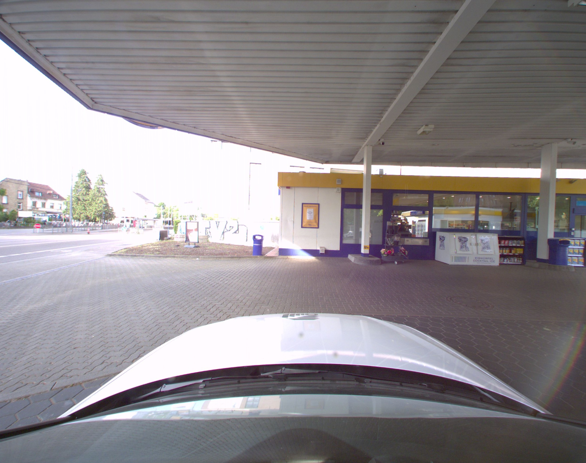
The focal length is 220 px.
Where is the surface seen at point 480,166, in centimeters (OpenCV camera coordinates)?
(885, -303, 1059)

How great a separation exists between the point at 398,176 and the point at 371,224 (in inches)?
87.6

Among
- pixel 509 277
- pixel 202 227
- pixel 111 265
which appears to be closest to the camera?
pixel 509 277

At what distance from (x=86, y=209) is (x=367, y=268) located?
82041 millimetres

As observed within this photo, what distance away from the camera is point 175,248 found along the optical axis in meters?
12.6

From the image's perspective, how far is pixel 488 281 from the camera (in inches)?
242

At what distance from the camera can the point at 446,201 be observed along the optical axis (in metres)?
12.3

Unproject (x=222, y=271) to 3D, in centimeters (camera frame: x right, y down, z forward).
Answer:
(-239, 131, 705)

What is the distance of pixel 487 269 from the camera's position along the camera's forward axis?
7452 millimetres

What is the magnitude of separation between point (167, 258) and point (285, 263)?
18.6 feet

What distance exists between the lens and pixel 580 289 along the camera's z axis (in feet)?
18.2

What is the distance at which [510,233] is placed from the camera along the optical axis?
9.10 metres

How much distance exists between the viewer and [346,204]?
9.34 metres

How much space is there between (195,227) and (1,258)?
857cm

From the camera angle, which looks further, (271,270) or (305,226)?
(305,226)

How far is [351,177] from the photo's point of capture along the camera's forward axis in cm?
922

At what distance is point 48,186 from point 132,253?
95.4m

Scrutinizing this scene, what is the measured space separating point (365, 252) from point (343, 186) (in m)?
2.84

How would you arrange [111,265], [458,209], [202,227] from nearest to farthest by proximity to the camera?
[111,265] < [458,209] < [202,227]

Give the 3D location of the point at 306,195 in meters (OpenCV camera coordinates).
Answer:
(0.40, -1.48, 9.35)

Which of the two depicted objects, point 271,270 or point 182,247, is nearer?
point 271,270

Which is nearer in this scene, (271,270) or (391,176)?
(271,270)

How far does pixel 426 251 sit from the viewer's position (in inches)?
364
